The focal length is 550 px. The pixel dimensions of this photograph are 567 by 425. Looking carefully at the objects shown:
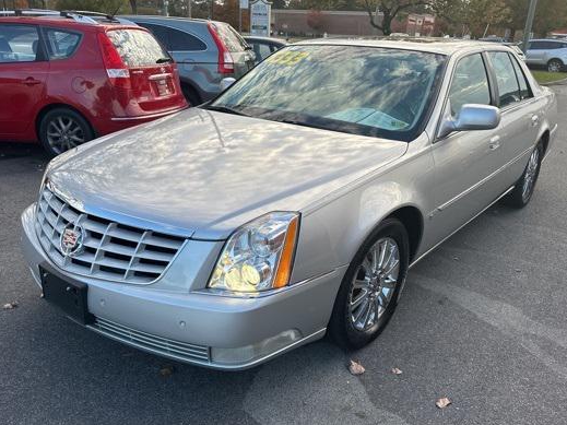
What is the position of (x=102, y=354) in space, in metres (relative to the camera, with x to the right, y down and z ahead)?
(-0.97, 0.76, 2.94)

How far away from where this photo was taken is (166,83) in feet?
22.5

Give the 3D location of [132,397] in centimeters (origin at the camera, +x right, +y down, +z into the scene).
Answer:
(-72, 89, 264)

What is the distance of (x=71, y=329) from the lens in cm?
315

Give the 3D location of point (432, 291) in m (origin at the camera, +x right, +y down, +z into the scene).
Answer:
(1.04, 0.55, 3.82)

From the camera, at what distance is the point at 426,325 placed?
3.38 m

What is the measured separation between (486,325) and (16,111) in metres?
5.57

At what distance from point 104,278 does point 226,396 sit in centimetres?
84

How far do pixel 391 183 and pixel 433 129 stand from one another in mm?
622

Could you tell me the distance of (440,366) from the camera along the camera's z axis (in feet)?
9.72

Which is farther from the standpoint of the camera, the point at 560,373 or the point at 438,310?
the point at 438,310

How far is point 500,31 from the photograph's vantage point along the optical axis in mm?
54931

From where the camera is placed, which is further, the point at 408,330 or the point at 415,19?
the point at 415,19

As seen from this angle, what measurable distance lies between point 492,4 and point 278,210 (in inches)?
931

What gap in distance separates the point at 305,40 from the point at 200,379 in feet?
9.45

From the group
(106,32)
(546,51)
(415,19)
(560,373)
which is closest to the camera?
(560,373)

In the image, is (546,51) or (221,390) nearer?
(221,390)

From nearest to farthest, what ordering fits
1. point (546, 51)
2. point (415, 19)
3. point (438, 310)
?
point (438, 310) → point (546, 51) → point (415, 19)

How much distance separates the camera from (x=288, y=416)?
100 inches

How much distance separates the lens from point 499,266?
4288mm

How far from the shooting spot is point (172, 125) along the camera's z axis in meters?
3.60

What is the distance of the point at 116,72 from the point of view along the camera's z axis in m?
6.15

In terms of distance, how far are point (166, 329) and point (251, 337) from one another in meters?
0.36
